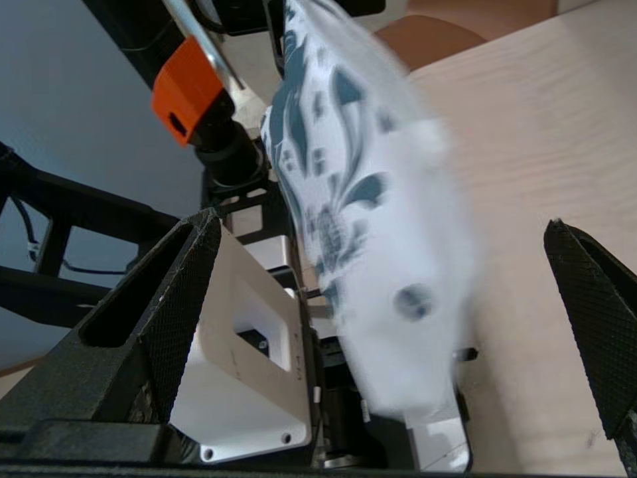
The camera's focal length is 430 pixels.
What's the depth of the point at x=589, y=159 in this frame? Measure in mm. Just the number. 355
How far from the camera would you say the point at x=621, y=107 is? Measure in mm. Just the number. 374
Need to know the nearer one: the point at x=170, y=279 or the point at x=514, y=382. point at x=170, y=279
The point at x=592, y=194 is how far from the point at x=589, y=159? Measure in mm. Just the number. 39
